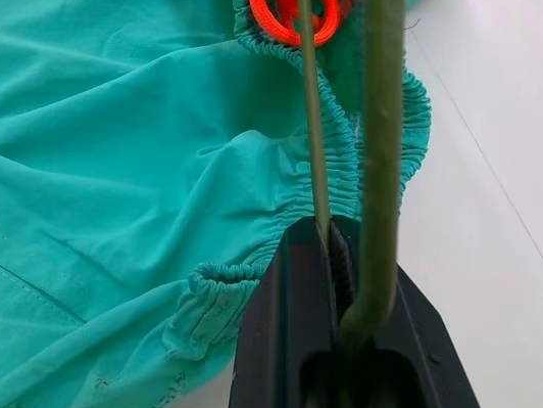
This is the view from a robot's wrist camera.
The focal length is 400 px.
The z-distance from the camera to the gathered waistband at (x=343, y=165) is one hundred eight millimetres.
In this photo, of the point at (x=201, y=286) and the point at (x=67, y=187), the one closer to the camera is the point at (x=201, y=286).
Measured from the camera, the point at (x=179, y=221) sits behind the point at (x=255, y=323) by sixty-five millimetres.
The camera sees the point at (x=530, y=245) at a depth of two hundred sixty millimetres.
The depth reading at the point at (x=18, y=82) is one hundred fifty-seven millimetres.
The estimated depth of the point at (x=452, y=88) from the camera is two hundred ninety-five millimetres.
